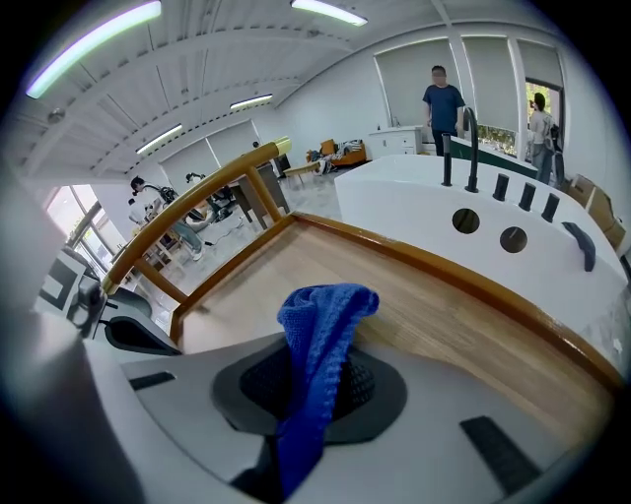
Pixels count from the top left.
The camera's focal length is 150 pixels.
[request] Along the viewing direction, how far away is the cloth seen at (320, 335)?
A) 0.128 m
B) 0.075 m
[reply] B
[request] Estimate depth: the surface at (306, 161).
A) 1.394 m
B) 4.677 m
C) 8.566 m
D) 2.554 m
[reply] B
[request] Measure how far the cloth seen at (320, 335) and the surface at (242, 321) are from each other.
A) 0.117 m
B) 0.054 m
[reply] A
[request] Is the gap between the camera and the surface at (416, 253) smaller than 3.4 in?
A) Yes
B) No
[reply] B
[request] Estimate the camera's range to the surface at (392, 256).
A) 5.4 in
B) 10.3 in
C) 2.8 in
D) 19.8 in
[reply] A
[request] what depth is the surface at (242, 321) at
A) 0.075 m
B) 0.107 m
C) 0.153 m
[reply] C
